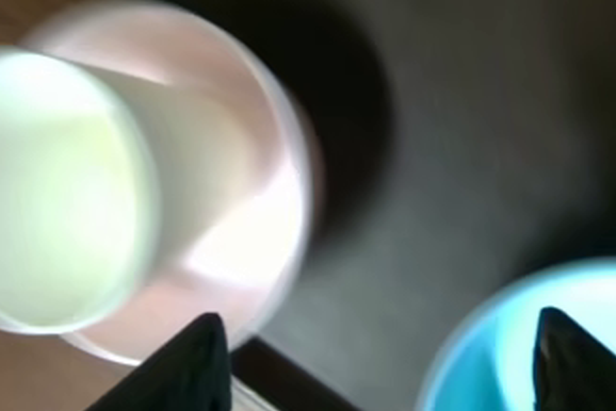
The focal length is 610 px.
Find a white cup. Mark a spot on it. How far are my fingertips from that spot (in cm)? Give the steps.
Where the fingertips would meet: pixel (368, 365), depth ≈ 9.5 cm
White cup: pixel (12, 151), depth ≈ 16.6 cm
Forward = object depth − fingertip depth = 16.6 − 9.5 = 7.1 cm
Right of the fingertips ≈ -9.8 cm
Down from the fingertips ≈ -3.2 cm
Distance = √(forward² + right² + down²) = √(7.1² + (-9.8)² + (-3.2)²) = 12.5 cm
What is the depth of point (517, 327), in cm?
20.6
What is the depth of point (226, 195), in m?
0.222
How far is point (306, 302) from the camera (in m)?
0.236
